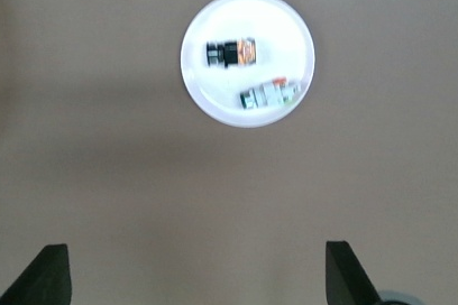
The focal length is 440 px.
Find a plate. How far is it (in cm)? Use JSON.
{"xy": [241, 15], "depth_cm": 60.2}
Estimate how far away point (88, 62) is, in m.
0.626
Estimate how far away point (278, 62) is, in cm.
61.3
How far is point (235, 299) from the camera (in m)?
0.686
